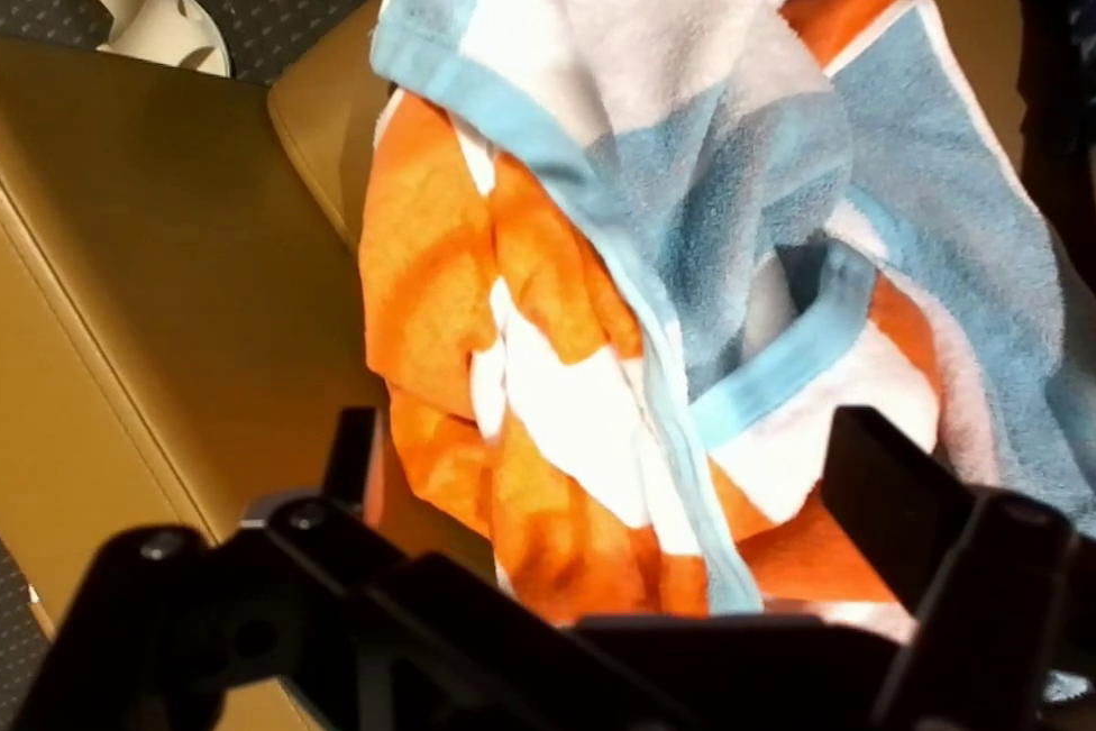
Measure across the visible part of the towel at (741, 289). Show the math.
Real size ≈ 34.7 cm
Edges: (364, 289), (1085, 289)
Apparent size = 1085 - 364 = 721 px
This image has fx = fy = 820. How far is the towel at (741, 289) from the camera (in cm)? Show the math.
Distance from the camera = focal length · real size / apparent size = 820 · 34.7 / 721 = 39.5 cm
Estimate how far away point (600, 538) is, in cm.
37.5
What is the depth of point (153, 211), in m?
0.376
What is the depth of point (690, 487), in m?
0.329
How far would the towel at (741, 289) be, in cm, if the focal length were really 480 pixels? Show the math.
Distance from the camera = focal length · real size / apparent size = 480 · 34.7 / 721 = 23.1 cm
